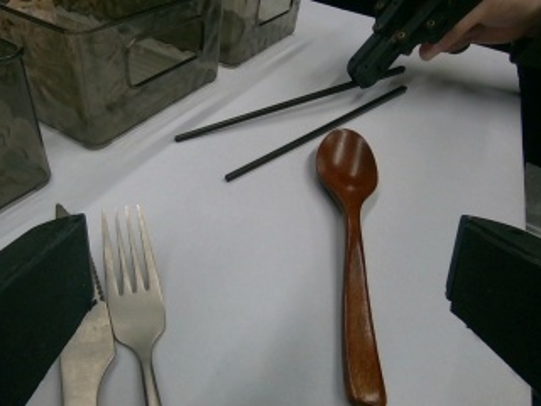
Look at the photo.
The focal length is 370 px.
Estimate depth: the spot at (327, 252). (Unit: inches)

8.2 inches.

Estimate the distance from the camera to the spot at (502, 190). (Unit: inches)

11.2 inches.

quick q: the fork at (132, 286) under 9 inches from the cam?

Yes.

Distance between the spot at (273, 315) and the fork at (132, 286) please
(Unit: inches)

2.7 inches.

